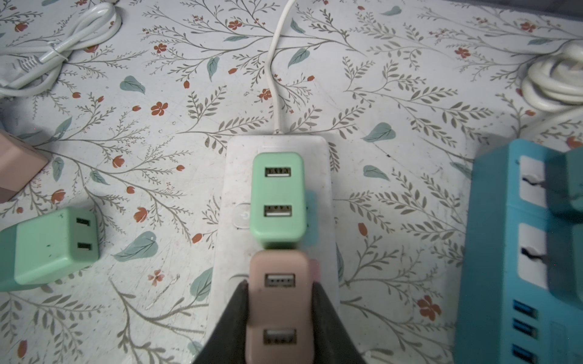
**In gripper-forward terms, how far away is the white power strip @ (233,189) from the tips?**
6.4 cm

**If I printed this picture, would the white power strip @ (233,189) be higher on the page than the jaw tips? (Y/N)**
Y

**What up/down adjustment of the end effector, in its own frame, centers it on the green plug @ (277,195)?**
up 3.8 cm

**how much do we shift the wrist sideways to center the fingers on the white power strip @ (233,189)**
left 3.2 cm

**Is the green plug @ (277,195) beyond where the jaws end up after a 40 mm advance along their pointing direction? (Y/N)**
N

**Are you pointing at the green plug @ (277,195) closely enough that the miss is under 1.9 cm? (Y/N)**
N

